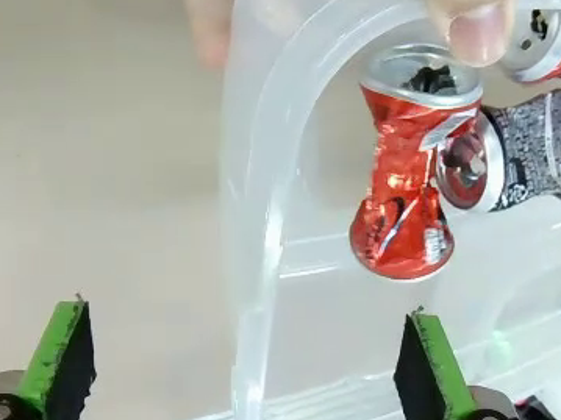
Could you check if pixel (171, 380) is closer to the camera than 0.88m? yes
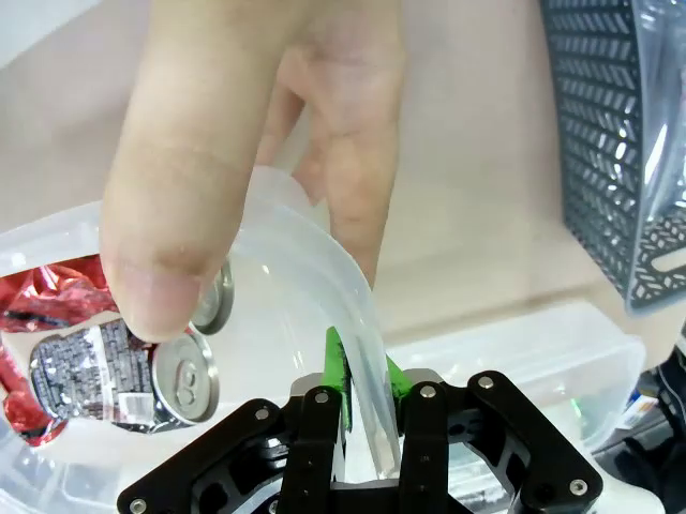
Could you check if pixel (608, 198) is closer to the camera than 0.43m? yes
